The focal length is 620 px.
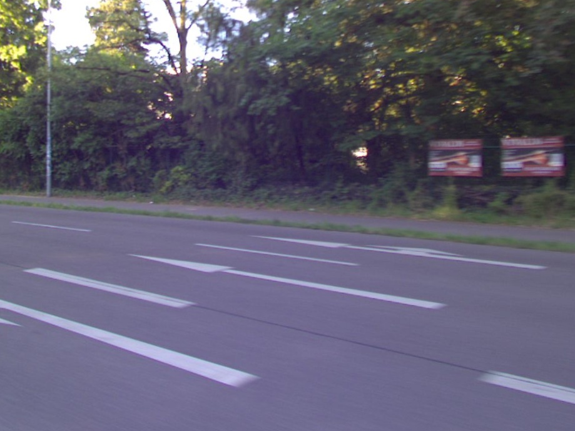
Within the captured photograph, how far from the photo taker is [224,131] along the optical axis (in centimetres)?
1849

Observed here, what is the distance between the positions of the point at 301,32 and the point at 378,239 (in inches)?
254

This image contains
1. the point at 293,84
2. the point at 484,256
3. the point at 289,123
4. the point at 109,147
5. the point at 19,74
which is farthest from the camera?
the point at 19,74

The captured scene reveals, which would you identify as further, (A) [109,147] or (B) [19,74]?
(B) [19,74]

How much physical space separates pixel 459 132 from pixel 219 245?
10.6 metres

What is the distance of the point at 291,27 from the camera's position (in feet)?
50.5

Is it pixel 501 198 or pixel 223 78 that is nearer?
pixel 501 198

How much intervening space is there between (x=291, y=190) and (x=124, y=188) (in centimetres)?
826

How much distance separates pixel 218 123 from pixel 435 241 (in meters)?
9.55

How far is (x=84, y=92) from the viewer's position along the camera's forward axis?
23.7 meters

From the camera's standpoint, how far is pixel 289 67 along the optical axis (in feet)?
57.7

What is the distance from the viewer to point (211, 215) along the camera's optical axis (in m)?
14.6

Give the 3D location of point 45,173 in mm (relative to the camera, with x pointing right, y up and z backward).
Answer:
(-9834, 1608, -24271)

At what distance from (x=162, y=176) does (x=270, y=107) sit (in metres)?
5.14

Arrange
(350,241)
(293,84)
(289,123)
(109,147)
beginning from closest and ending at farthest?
(350,241), (289,123), (293,84), (109,147)

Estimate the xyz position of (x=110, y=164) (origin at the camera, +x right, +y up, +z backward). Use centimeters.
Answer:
(-689, 188, -2360)

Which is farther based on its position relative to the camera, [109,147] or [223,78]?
[109,147]

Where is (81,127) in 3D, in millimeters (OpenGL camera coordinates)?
(-8058, 3300, -23432)

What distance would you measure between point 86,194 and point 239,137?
7.43 meters

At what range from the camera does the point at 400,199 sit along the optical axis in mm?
16391

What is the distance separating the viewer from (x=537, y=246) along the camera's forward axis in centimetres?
1034

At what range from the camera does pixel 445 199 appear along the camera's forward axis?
15729 millimetres

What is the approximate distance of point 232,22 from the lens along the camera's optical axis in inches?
687
